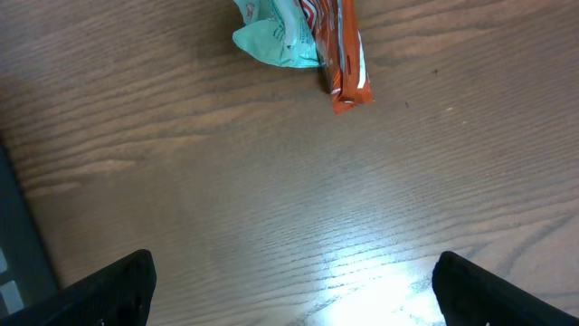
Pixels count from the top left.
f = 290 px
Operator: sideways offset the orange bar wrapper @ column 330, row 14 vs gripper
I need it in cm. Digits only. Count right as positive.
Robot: 3.2
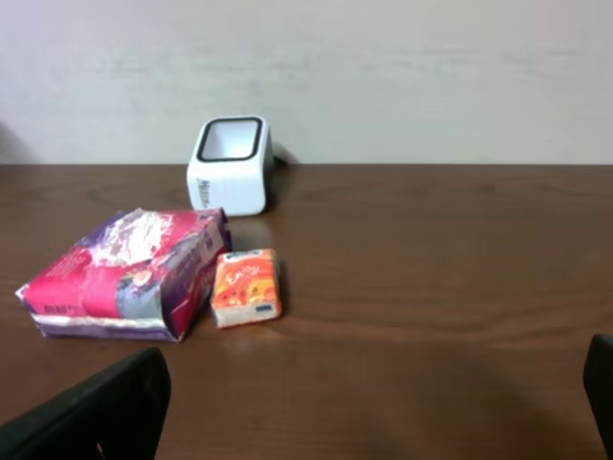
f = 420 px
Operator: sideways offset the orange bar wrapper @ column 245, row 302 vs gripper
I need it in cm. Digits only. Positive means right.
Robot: -9.6
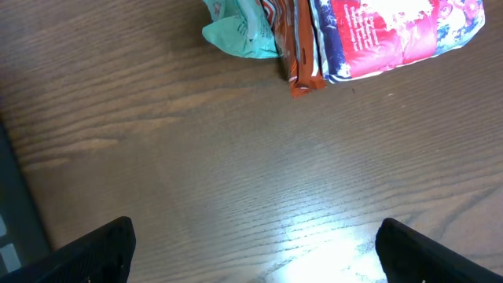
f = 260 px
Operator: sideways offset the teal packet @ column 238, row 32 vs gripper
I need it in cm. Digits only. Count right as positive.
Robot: -1.2
